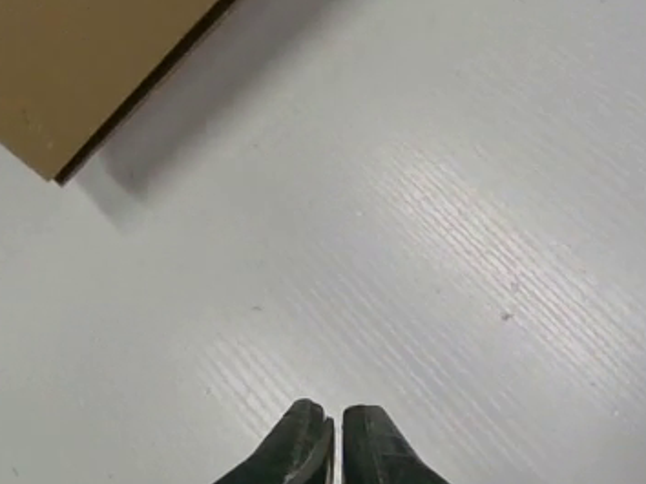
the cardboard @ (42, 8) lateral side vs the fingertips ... left
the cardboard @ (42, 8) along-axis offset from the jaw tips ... 21.5 cm
